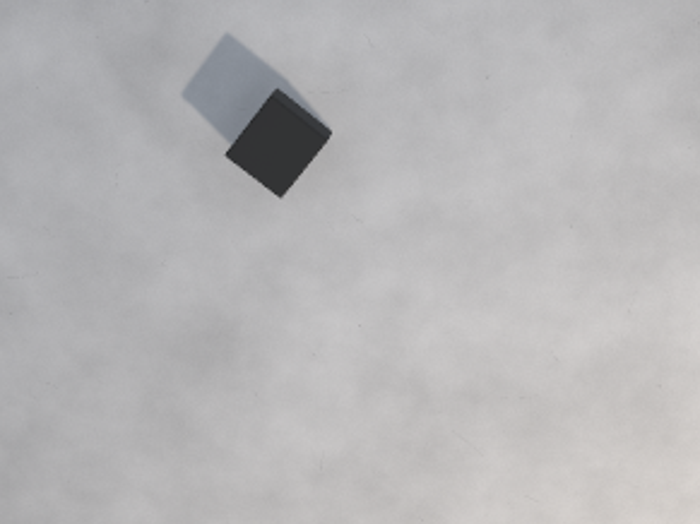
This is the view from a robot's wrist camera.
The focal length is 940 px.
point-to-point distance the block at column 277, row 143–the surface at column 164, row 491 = 19.2 centimeters
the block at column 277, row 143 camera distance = 39.0 centimeters
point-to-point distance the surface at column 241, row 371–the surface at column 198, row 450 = 4.9 centimeters
